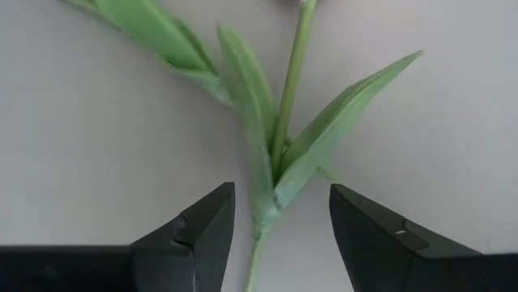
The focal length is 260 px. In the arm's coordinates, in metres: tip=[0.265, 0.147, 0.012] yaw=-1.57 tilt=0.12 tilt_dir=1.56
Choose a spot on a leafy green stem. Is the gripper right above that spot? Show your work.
Leafy green stem: at (278, 154)
Spot straight below the gripper: (285, 191)
Offset right in the picture: about -0.004 m
Offset up in the picture: about 0.014 m
Picture right, in the arm's axes = (cos(yaw), sin(yaw)) = (cos(-1.57), sin(-1.57)) = (0.001, -1.000)
Picture up, in the arm's axes = (-sin(yaw), cos(yaw)) = (1.000, 0.001)
Move = offset right * picture right + offset up * picture up = -0.004 * (0.001, -1.000) + 0.014 * (1.000, 0.001) = (0.014, 0.004) m
Goal = tip + move = (0.265, 0.147) + (0.014, 0.004) = (0.279, 0.151) m
Length of the move = sqrt(0.014^2 + 0.004^2) = 0.015 m
Lined up (within 0.02 m)? 0.015 < 0.02, so yes
